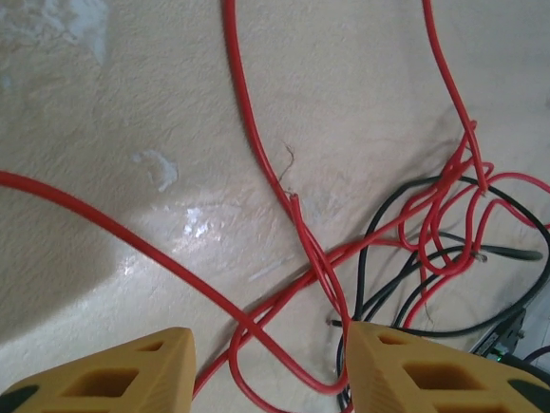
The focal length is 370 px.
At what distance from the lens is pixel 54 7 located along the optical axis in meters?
0.079

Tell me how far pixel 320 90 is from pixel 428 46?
0.075 m

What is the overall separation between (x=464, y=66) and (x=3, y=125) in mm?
213

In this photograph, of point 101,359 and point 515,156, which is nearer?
point 101,359

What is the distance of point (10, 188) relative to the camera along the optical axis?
0.083 metres

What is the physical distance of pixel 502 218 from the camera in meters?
0.321

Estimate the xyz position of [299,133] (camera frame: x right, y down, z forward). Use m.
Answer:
(0.009, -0.027, 0.138)

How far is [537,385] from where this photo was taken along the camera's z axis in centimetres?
6.2

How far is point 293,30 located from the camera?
0.402 feet

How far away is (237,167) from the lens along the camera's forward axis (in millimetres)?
124

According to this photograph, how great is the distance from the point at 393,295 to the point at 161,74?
0.189 m

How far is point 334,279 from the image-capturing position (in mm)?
168

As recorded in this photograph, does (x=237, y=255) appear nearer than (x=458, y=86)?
Yes

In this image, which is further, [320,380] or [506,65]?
[506,65]

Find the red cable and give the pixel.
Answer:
(250,122)

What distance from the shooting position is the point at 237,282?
0.139 metres

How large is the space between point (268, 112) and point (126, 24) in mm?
52

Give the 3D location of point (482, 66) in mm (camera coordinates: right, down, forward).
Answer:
(121, -82, 217)
